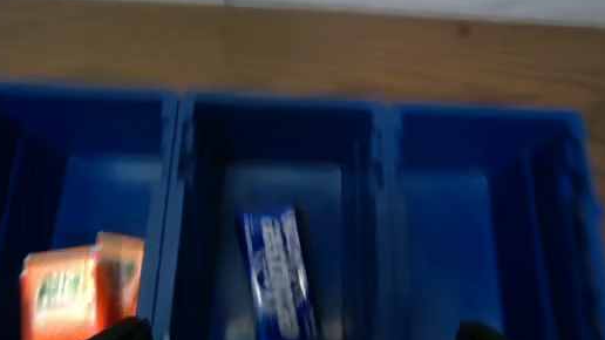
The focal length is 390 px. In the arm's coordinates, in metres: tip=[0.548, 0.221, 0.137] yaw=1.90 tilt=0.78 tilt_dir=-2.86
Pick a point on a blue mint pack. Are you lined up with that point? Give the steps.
Blue mint pack: at (284, 312)
Going straight down, the gripper lands at: (296, 316)
Error right in the picture: about -0.007 m
Error up in the picture: about 0.002 m
Picture right, in the arm's axes = (cos(yaw), sin(yaw)) = (cos(1.90), sin(1.90)) = (-0.323, 0.946)
Picture up, in the arm's axes = (-sin(yaw), cos(yaw)) = (-0.946, -0.323)
Move = error right * picture right + error up * picture up = -0.007 * (-0.323, 0.946) + 0.002 * (-0.946, -0.323) = (0.000, -0.007) m
New position = tip + move = (0.548, 0.221) + (0.000, -0.007) = (0.548, 0.214) m
Length of the move = sqrt(0.000^2 + (-0.007)^2) = 0.007 m
Lined up (within 0.02 m)? 0.007 < 0.02, so yes
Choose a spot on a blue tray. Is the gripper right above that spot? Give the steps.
Blue tray: at (441, 192)
Going straight down, the gripper lands at: (296, 316)
Error right in the picture: about 0.096 m
Error up in the picture: about 0.084 m
Picture right, in the arm's axes = (cos(yaw), sin(yaw)) = (cos(1.90), sin(1.90)) = (-0.323, 0.946)
Picture up, in the arm's axes = (-sin(yaw), cos(yaw)) = (-0.946, -0.323)
Move = error right * picture right + error up * picture up = 0.096 * (-0.323, 0.946) + 0.084 * (-0.946, -0.323) = (-0.110, 0.064) m
New position = tip + move = (0.548, 0.221) + (-0.110, 0.064) = (0.438, 0.285) m
Length of the move = sqrt((-0.110)^2 + 0.064^2) = 0.127 m
Lined up (within 0.02 m)? 0.127 >= 0.02, so no
